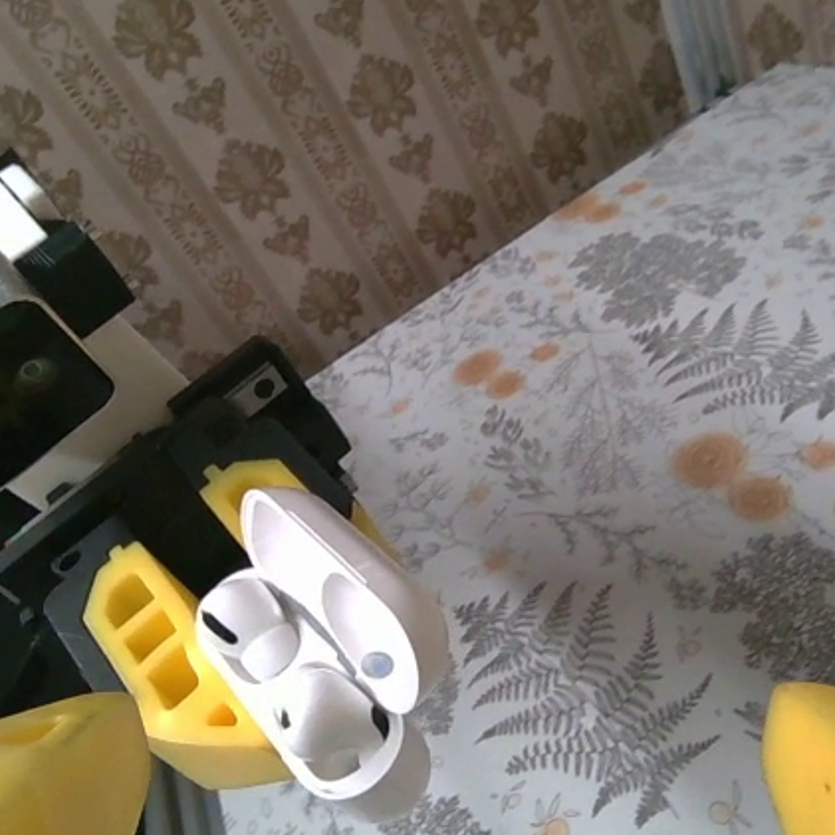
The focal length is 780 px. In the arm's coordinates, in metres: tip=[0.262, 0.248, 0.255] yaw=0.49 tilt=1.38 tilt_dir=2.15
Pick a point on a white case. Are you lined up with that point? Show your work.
White case: pixel (367, 609)
Going straight down, the gripper lands: below the image
Offset right in the image ≈ -0.023 m
Offset up in the image ≈ 0.036 m
Image right, in the arm's axes = (cos(yaw), sin(yaw)) = (cos(0.49), sin(0.49)) = (0.882, 0.471)
Image up, in the arm's axes = (-sin(yaw), cos(yaw)) = (-0.471, 0.882)
Move = offset right · image right + offset up · image up = -0.023 · (0.882, 0.471) + 0.036 · (-0.471, 0.882) = (-0.037, 0.021) m
New position = tip + move = (0.262, 0.248) + (-0.037, 0.021) = (0.225, 0.269) m
Length of the move = √((-0.037)² + 0.021²) = 0.043 m
Lined up (within 0.02 m)? 0.043 ≥ 0.02, so no
